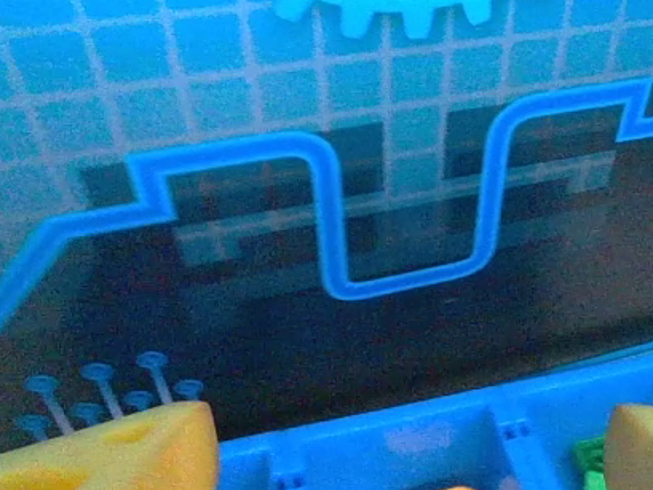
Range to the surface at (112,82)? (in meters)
0.325

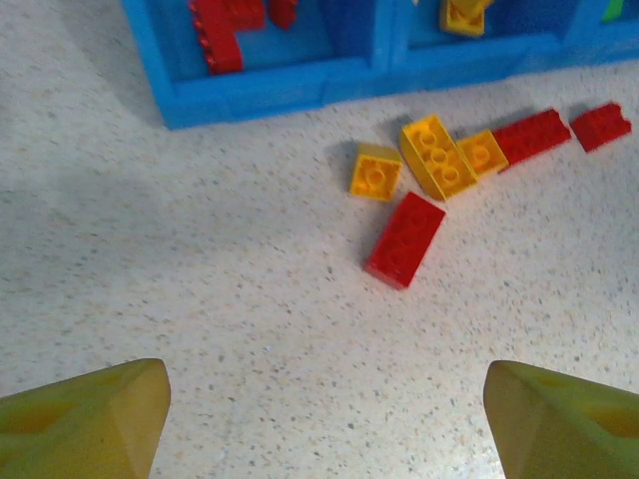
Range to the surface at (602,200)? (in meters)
0.324

